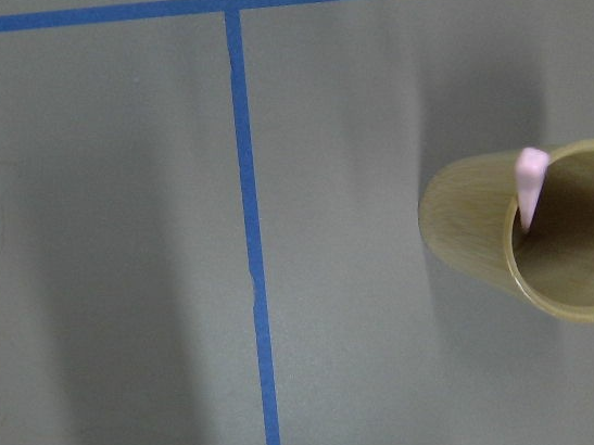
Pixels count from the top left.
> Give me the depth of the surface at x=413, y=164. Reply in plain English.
In camera coordinates, the surface at x=413, y=164 has a depth of 34.5 cm.
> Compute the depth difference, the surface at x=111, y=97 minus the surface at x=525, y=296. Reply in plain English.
In this image, the surface at x=111, y=97 is behind the surface at x=525, y=296 by roughly 10.3 cm.
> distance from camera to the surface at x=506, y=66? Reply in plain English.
The surface at x=506, y=66 lies at roughly 34.2 cm from the camera.
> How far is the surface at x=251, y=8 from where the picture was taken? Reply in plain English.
The surface at x=251, y=8 is at a depth of 33.1 cm.
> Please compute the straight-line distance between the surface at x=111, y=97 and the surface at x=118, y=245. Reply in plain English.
Taking depth into account, the surface at x=111, y=97 and the surface at x=118, y=245 are 10.0 cm apart.
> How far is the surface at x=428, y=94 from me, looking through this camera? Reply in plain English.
The camera is separated from the surface at x=428, y=94 by 34.2 cm.
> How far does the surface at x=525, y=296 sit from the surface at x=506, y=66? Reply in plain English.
The actual distance between the surface at x=506, y=66 and the surface at x=525, y=296 is close to 18.3 cm.
